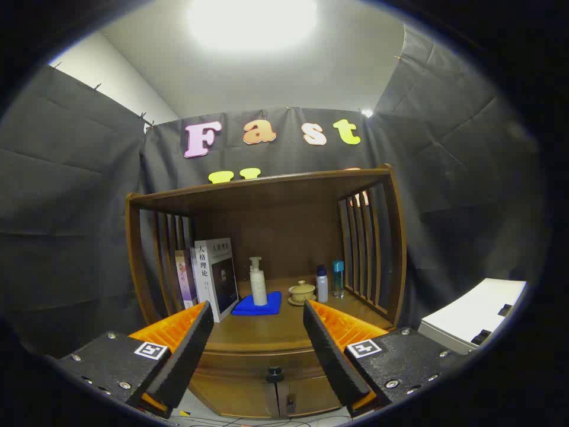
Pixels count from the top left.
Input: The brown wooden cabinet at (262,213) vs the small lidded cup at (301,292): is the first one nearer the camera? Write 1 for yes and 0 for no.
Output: 0
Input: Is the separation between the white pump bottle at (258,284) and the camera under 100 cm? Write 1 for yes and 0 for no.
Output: 1
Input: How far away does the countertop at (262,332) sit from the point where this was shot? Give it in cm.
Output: 36.4
